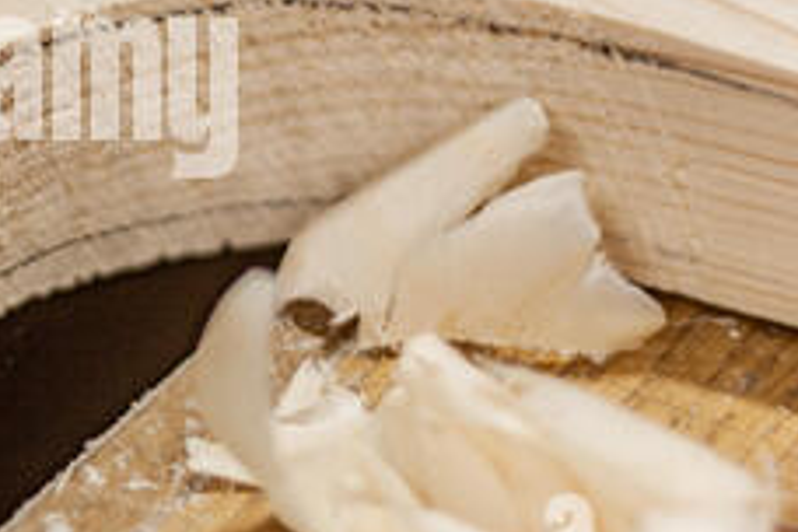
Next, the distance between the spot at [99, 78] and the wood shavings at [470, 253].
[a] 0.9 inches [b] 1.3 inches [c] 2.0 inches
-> [c] 2.0 inches
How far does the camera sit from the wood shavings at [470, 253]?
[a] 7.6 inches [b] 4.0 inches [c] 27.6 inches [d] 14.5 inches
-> [d] 14.5 inches
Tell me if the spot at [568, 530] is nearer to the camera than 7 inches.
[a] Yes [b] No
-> [b] No
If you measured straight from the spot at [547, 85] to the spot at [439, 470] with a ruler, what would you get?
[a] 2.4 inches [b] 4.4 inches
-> [a] 2.4 inches
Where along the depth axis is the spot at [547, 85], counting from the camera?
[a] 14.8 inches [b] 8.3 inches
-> [a] 14.8 inches
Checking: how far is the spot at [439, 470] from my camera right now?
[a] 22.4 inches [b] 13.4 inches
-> [b] 13.4 inches
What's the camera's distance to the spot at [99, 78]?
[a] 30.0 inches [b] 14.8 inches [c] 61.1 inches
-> [b] 14.8 inches
